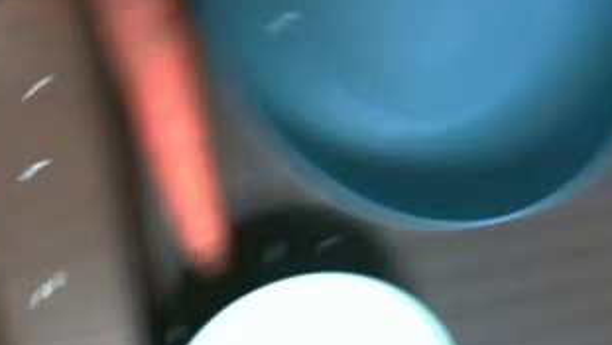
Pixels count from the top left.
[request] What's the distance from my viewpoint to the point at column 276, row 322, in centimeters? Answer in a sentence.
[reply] The point at column 276, row 322 is at a depth of 24.9 centimeters.
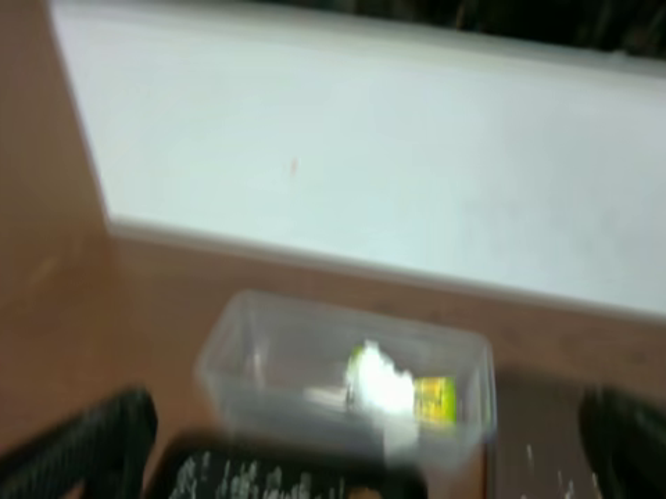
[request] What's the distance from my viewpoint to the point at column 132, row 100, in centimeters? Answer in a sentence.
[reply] The point at column 132, row 100 is at a depth of 71.2 centimeters.
